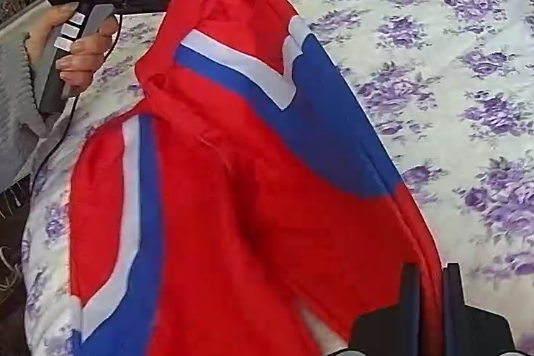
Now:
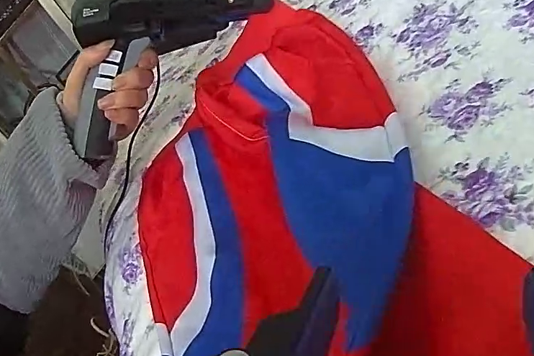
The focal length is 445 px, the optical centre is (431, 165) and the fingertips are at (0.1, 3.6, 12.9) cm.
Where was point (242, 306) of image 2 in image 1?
[155, 309]
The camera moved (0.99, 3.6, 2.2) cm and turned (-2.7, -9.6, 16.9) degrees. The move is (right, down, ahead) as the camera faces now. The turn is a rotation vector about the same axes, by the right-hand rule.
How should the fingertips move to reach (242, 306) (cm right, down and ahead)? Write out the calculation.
Match in image 1: (155, 309)
Lens distortion: too large to triangulate
Depth ≈ 23.4 cm
Right of the camera ≈ -11.0 cm
Down from the camera ≈ 8.3 cm
From the fingertips = (right, down, depth) - fingertips = (-11.0, 8.3, 23.4) - (0.1, 3.6, 12.9) = (-11.1, 4.7, 10.5) cm
Is that point where the fingertips would close? no
